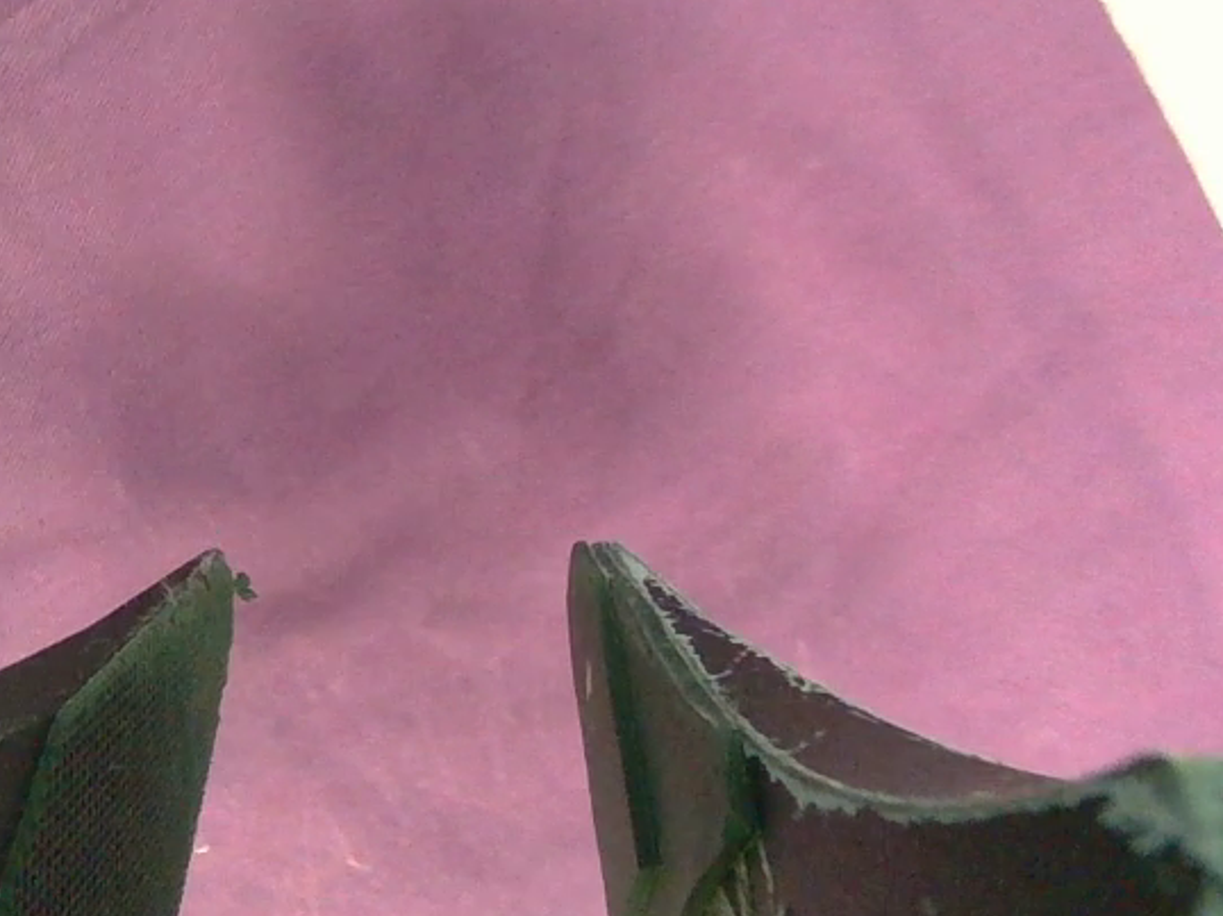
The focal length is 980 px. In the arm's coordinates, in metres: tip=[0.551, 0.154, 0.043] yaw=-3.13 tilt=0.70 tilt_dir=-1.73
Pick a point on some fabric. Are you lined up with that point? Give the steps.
Fabric: at (376, 212)
Where the gripper would land if it went straight down: (399, 509)
Offset right in the picture ≈ -0.004 m
Offset up in the picture ≈ 0.053 m
Picture right, in the arm's axes = (cos(yaw), sin(yaw)) = (cos(-3.13), sin(-3.13)) = (-1.000, -0.012)
Picture up, in the arm's axes = (-sin(yaw), cos(yaw)) = (0.012, -1.000)
Move = offset right × picture right + offset up × picture up = -0.004 × (-1.000, -0.012) + 0.053 × (0.012, -1.000) = (0.005, -0.053) m
Target = tip + move = (0.551, 0.154) + (0.005, -0.053) = (0.556, 0.101) m
Distance to move = √(0.005² + (-0.053)²) = 0.053 m
Lined up (within 0.02 m)? 0.053 ≥ 0.02, so no
